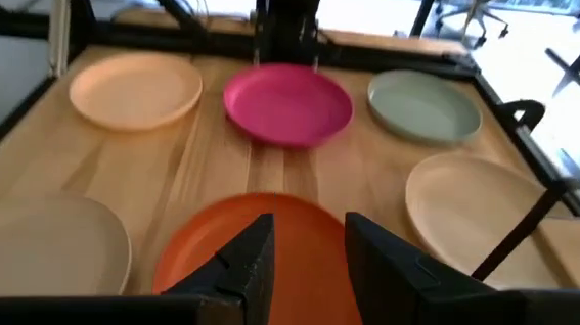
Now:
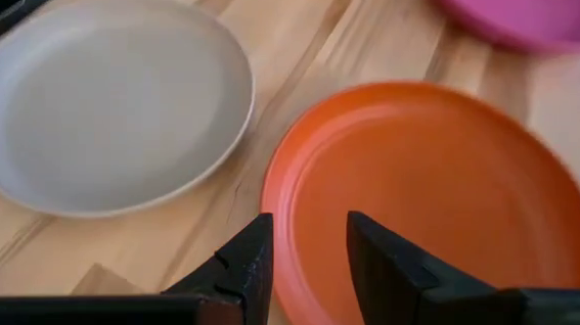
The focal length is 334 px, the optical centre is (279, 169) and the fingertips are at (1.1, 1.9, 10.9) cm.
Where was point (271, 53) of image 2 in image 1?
[135, 205]
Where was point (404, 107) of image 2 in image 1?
[239, 211]
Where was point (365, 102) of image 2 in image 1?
[211, 218]
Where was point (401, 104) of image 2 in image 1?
[237, 210]
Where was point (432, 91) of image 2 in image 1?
[255, 196]
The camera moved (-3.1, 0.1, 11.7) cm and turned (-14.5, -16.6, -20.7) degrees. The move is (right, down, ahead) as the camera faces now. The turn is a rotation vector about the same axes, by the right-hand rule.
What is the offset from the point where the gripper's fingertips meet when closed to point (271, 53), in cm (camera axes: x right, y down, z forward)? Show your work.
Match in image 1: (135, 205)
Lens distortion: small
Without the rotation = (135, 205) rotated by (14.5, 16.6, 20.7) degrees = (248, 88)
Shift in y = 88 − 53 = 35 px
Pixels from centre = 88 − 169 = -81 px
Depth = (focal length × move down − pixels from centre × move ahead) ÷ shift = (334 × 0.1 − (-81) × 11.7) ÷ 35 = (33.4 − (-947.7)) ÷ 35 = 981.1 ÷ 35 = 28.0 cm
Right of the camera = (x − centre x) × depth ÷ focal length = (271 − 279) × 28.0 ÷ 334 = -0.7 cm
Down from the camera = (y − centre y) × depth ÷ focal length = (53 − 169) × 28.0 ÷ 334 = -9.7 cm
From the fingertips = (right, down, depth) − fingertips = (-0.7, -9.7, 28.0) − (1.1, 1.9, 10.9) = (-1.8, -11.6, 17.1) cm
Between the fingers? no
